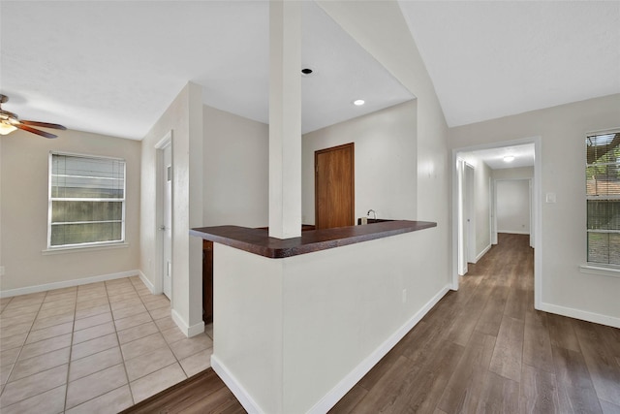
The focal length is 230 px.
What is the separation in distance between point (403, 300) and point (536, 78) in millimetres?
2743

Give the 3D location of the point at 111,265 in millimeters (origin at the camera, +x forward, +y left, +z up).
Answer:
(4008, 3462, -1016)

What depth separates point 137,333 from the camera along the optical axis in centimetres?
230

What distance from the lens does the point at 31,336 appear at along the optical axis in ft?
7.33

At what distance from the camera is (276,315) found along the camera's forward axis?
1.17 metres

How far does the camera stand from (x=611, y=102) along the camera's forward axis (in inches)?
94.2

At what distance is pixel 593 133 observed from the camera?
2480mm

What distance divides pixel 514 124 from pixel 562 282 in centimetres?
197

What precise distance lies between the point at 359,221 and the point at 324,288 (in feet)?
5.76

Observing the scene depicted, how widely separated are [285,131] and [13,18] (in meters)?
2.02

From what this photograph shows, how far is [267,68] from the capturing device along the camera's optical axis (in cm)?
210

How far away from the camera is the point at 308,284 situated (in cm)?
126

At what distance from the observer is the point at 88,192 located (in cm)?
384

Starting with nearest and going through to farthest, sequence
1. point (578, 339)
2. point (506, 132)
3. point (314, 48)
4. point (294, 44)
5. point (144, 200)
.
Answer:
point (294, 44)
point (314, 48)
point (578, 339)
point (506, 132)
point (144, 200)

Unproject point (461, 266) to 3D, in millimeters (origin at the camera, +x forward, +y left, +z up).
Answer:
(4113, -2719, -1060)

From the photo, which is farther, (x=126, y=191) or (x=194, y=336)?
(x=126, y=191)

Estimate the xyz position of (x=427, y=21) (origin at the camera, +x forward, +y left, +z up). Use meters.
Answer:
(2.28, -1.17, 1.84)

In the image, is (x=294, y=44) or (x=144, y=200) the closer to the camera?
(x=294, y=44)

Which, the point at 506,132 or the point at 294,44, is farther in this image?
the point at 506,132

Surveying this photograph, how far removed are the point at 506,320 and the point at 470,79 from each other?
275 centimetres

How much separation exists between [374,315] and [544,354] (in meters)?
1.54

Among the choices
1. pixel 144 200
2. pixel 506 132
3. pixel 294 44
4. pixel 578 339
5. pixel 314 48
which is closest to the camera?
pixel 294 44

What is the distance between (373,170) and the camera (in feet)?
9.77
